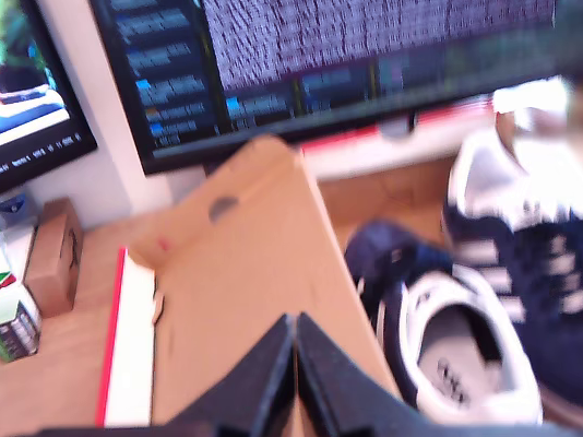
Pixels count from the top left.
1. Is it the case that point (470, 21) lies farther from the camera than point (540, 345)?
Yep
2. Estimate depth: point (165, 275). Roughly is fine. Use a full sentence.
The scene depth at point (165, 275) is 53 cm.
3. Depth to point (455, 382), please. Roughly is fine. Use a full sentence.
From the lens, point (455, 382) is about 37 cm away.
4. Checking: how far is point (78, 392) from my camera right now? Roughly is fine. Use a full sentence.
Relative to the camera, point (78, 392) sits at a depth of 44 cm.
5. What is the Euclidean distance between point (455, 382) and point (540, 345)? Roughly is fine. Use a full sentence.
A straight line from point (455, 382) to point (540, 345) would be 7 cm long.
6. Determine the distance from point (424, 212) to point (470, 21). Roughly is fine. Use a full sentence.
Measured in 3D, the distance from point (424, 212) to point (470, 21) is 20 cm.
